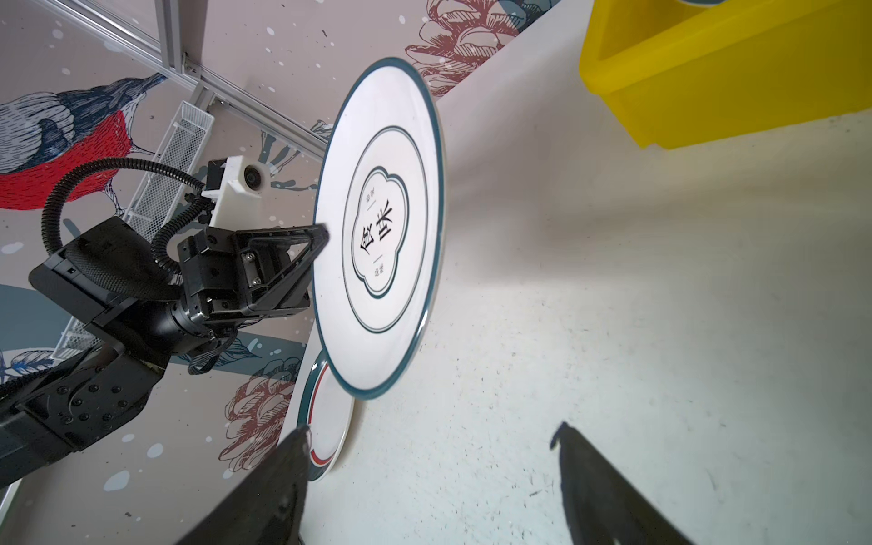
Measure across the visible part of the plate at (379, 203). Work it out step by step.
Actual size ≈ 17.5 cm
Opposite edges: (369, 398), (387, 58)
Size in the image = √((387 - 369)² + (398 - 58)²) = 340 px
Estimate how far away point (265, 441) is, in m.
0.70
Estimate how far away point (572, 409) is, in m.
0.22
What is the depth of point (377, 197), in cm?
19.4
